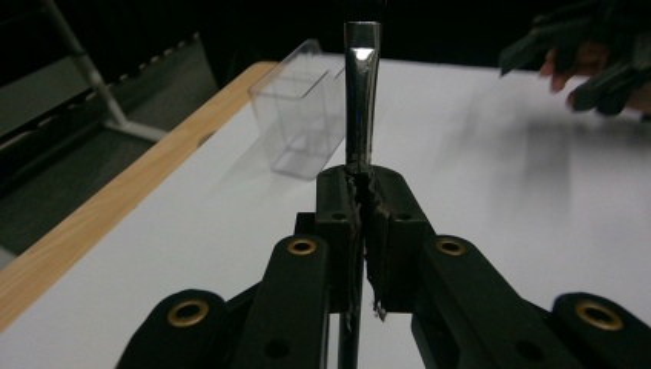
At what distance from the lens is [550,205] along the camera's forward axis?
31.3 centimetres

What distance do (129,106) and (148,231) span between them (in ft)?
6.343

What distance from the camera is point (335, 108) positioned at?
37.3cm

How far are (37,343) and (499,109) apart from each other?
0.533 m

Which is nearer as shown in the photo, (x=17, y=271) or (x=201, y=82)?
(x=17, y=271)

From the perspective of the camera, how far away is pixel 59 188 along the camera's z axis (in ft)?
4.721

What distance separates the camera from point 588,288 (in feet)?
0.829

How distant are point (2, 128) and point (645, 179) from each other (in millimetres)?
1867

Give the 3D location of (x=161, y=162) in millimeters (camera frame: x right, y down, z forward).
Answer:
(-225, -31, 457)

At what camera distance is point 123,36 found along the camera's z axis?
2.048 metres

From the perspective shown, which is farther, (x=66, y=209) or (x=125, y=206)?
(x=66, y=209)

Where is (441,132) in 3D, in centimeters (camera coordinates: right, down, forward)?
(14.2, -6.4, 40.8)

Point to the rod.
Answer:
[361, 93]

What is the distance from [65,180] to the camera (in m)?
1.470

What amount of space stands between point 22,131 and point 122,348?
7.069 ft

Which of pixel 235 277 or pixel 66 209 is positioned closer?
pixel 235 277

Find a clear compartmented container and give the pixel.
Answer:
[303,116]

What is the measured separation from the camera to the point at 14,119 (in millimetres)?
1322

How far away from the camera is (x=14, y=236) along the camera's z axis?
4.114 feet
